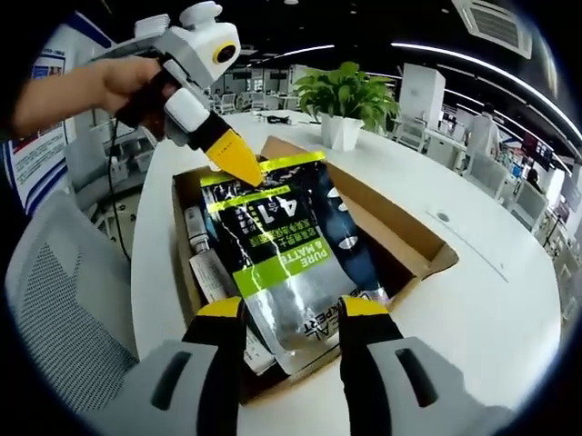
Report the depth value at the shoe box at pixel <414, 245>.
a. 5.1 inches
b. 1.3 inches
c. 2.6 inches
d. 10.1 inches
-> d
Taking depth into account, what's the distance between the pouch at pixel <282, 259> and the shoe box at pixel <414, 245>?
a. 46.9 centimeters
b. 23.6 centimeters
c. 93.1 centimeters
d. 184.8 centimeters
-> b
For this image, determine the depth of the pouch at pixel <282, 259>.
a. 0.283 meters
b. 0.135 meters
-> b
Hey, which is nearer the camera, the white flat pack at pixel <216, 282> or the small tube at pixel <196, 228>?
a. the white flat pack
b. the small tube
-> a
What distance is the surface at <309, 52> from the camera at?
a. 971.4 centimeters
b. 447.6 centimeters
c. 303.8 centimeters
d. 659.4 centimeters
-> b
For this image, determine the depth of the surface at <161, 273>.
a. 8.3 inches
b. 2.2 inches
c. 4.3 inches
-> a
